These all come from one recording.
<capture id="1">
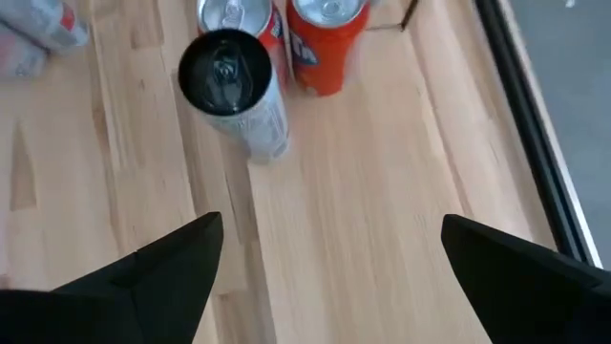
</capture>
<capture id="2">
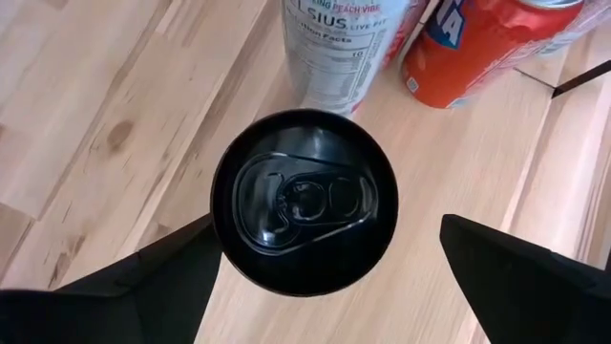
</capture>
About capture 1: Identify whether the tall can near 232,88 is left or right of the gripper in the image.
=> Left
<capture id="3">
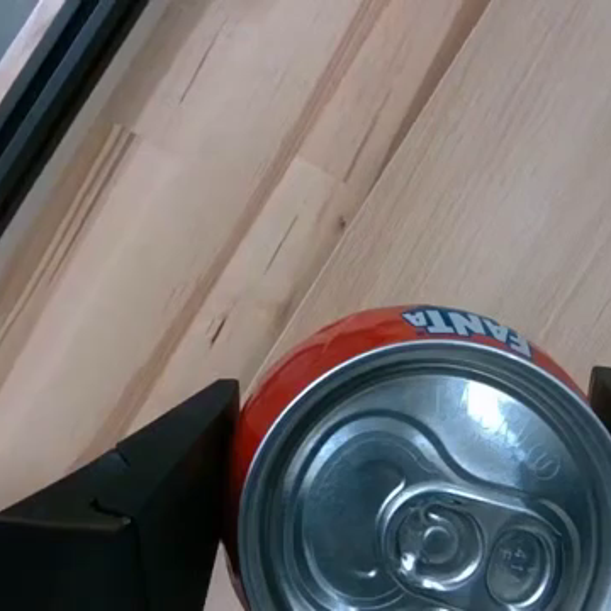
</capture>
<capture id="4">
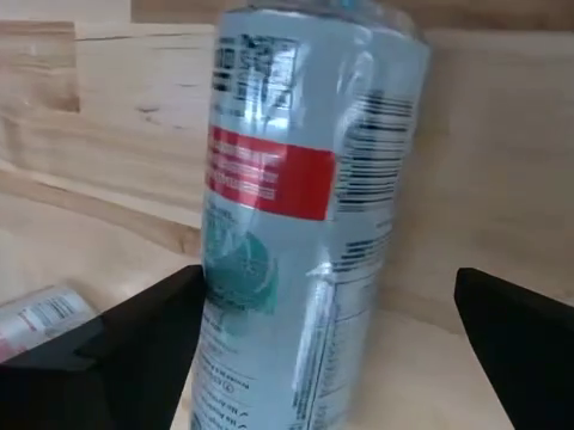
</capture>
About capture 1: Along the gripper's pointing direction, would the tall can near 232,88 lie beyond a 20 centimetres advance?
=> No
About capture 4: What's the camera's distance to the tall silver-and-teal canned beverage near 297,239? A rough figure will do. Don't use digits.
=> Nine centimetres
